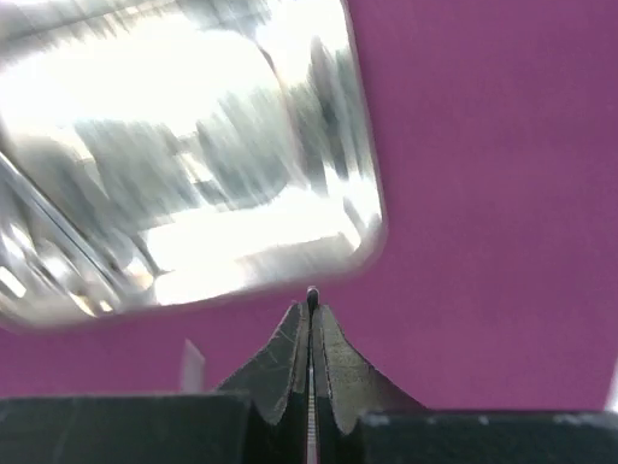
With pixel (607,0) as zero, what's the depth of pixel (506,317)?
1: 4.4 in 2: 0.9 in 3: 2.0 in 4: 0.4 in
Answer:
3: 2.0 in
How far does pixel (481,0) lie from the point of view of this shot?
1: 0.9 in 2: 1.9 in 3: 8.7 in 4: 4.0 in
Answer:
3: 8.7 in
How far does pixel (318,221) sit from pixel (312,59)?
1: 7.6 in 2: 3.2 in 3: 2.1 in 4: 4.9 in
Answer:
2: 3.2 in
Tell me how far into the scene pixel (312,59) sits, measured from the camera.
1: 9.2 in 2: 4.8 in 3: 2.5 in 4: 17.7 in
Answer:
1: 9.2 in
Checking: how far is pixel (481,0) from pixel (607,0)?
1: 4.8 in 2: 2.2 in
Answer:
2: 2.2 in
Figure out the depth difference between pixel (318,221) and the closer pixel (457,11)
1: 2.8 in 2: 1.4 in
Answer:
2: 1.4 in
